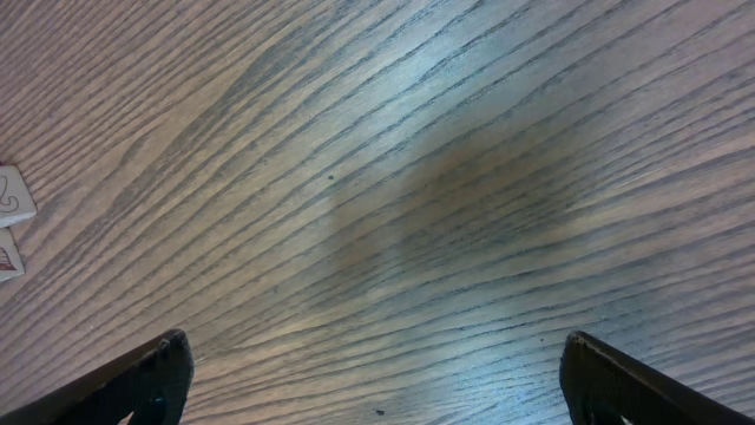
<question>The block at (25,206), left or right of the fingertips, and how much (cm)? Positive means right.</question>
<answer>-19.7</answer>
<question>From the tips of the fingers, how far forward along the approach axis is the block at (25,206) (cm)?</question>
<answer>12.2</answer>
